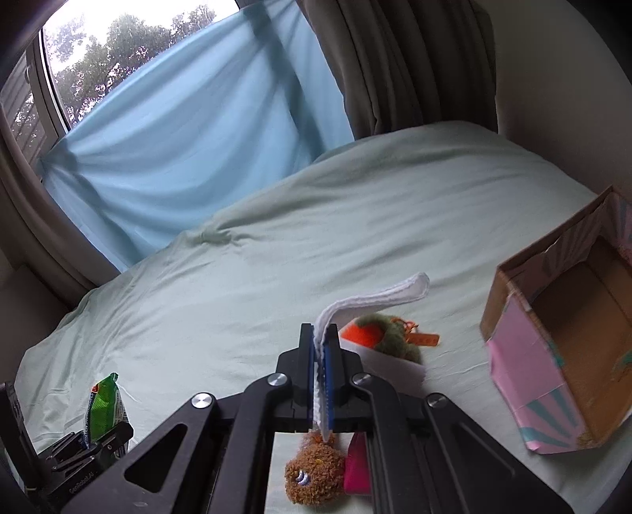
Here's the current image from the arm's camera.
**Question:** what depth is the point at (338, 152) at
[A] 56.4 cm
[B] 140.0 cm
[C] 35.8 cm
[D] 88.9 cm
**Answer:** A

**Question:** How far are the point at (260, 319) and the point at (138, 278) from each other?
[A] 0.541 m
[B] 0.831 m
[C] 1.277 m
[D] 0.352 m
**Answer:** A

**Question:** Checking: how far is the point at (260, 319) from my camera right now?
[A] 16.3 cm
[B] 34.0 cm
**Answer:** B

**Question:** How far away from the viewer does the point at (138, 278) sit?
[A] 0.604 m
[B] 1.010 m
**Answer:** A

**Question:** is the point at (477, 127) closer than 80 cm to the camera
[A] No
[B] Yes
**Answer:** B

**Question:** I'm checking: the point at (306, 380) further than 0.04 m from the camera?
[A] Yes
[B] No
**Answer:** A

